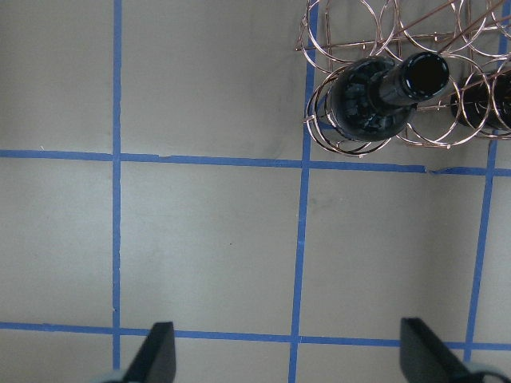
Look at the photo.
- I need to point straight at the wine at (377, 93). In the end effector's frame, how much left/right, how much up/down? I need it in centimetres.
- Right 7.6 centimetres and up 12.0 centimetres
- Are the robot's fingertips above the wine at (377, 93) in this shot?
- No
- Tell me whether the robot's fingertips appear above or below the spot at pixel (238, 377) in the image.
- Above
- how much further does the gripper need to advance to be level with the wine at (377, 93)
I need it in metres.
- Approximately 0.124 metres
